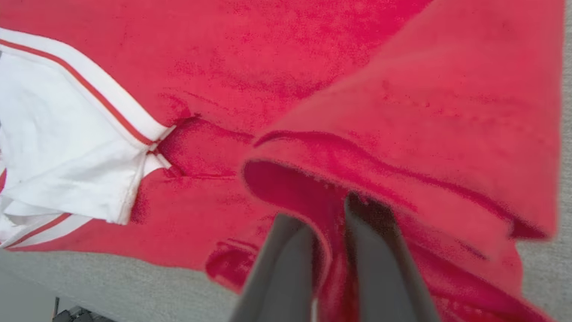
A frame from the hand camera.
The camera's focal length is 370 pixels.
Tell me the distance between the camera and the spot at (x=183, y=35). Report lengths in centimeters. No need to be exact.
Around 21 cm

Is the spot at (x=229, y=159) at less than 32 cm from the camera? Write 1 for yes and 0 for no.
1

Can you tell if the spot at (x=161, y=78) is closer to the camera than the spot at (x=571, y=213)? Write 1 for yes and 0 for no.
0

